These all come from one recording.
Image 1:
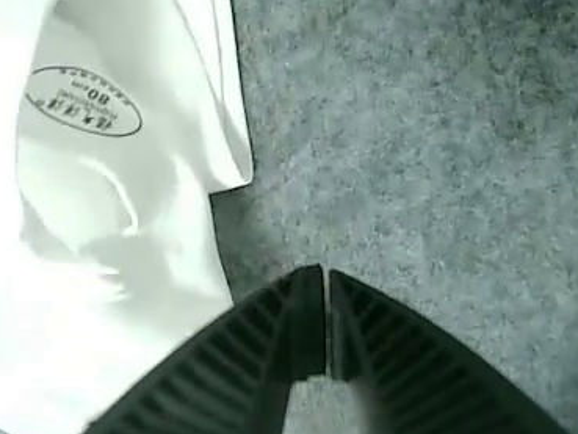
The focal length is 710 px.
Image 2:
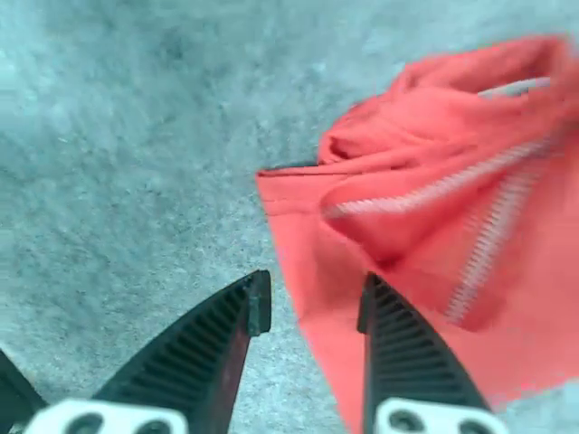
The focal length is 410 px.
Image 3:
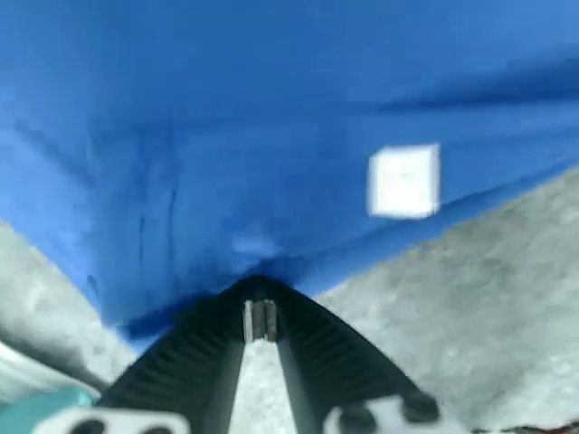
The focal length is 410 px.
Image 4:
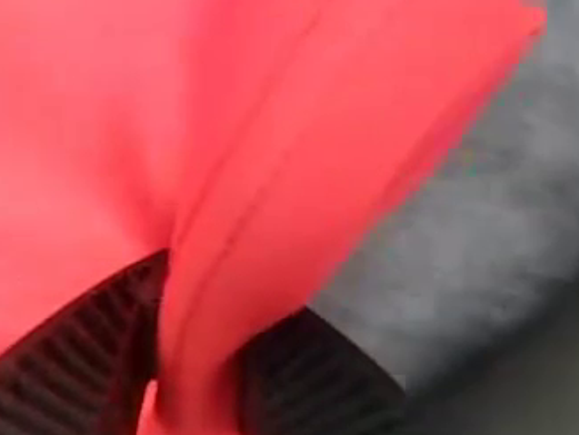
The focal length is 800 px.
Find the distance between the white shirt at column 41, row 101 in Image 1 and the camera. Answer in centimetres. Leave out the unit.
19.9
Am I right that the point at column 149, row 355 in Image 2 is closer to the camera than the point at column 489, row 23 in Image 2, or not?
yes
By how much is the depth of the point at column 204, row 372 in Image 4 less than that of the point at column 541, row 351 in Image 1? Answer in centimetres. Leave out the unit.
9.0
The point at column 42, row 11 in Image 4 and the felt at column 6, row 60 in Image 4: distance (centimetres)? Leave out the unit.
1.1
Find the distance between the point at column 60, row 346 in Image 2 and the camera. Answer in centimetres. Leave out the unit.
21.8
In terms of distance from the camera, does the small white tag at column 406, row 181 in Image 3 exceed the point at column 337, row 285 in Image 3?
no
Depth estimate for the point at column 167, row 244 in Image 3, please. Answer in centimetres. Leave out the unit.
12.3
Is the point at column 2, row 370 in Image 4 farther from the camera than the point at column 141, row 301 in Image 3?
no
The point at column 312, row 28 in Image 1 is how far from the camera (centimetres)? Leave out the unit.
21.6
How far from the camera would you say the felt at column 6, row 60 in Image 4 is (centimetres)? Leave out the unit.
12.5
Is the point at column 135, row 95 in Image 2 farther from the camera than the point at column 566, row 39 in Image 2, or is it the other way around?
point at column 135, row 95 in Image 2
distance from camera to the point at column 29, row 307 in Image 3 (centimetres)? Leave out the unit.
13.2
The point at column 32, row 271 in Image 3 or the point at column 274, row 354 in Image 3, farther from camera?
point at column 274, row 354 in Image 3
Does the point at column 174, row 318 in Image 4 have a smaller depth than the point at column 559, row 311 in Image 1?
yes
